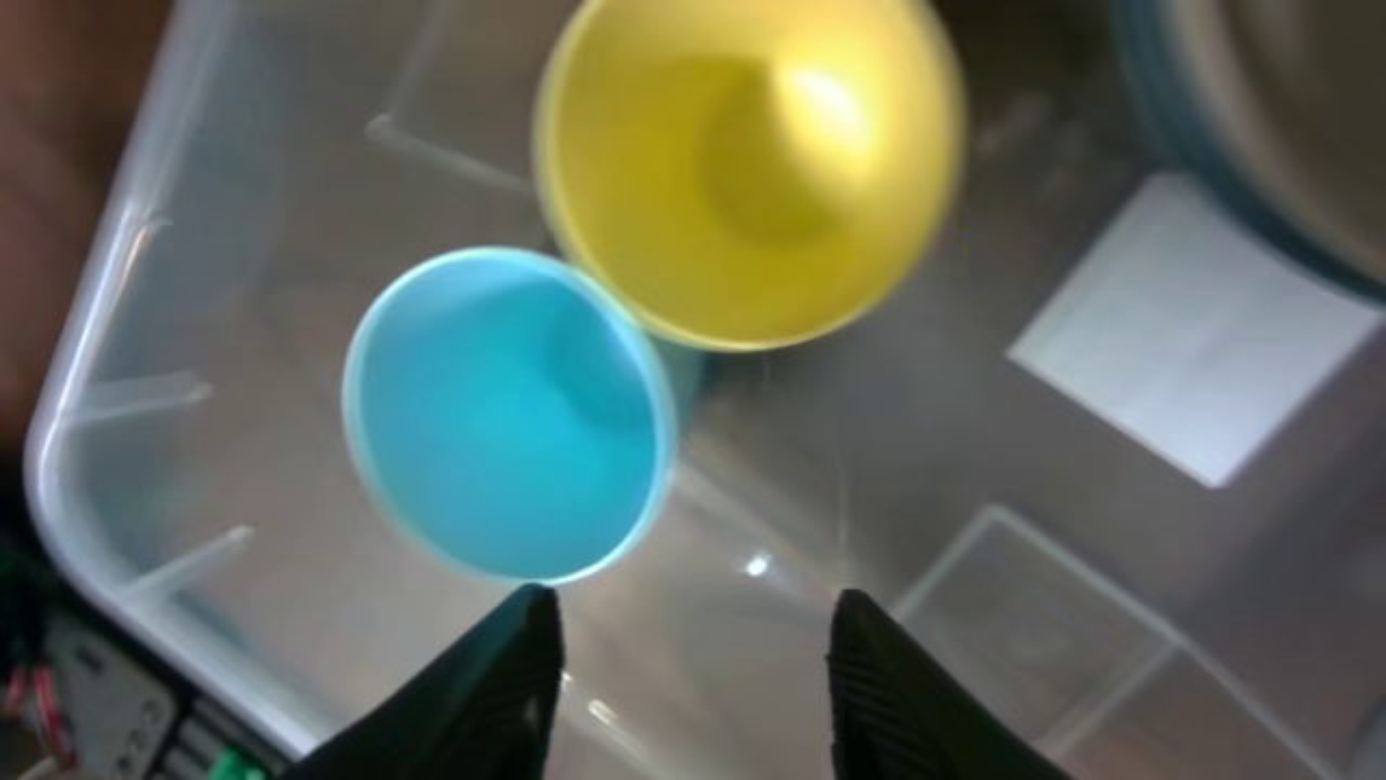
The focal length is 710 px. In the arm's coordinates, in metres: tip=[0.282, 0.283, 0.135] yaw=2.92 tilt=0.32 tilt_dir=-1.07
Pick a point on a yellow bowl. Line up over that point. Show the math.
Yellow bowl: pixel (748, 126)
Spot straight below the gripper: (782, 412)
Gap right in the image ≈ -0.012 m
Gap up in the image ≈ 0.091 m
Image right, in the arm's axes = (cos(yaw), sin(yaw)) = (cos(2.92), sin(2.92)) = (-0.976, 0.220)
Image up, in the arm's axes = (-sin(yaw), cos(yaw)) = (-0.220, -0.976)
Move = gap right · image right + gap up · image up = -0.012 · (-0.976, 0.220) + 0.091 · (-0.220, -0.976) = (-0.008, -0.091) m
New position = tip + move = (0.282, 0.283) + (-0.008, -0.091) = (0.274, 0.192) m
Distance to move = √((-0.008)² + (-0.091)²) = 0.091 m
Lined up before the move (within 0.02 m)? 0.091 ≥ 0.02, so no
